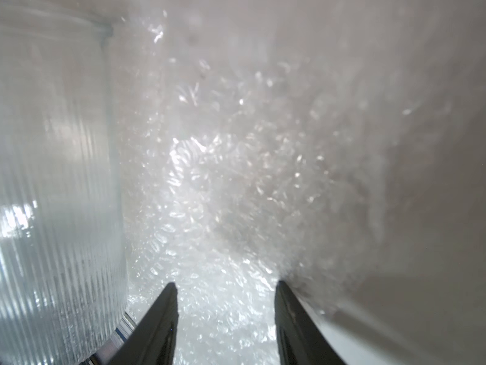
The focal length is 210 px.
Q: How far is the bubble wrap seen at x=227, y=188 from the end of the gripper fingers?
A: Approximately 1.9 in.
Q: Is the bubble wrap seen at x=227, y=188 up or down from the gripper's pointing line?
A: Up.
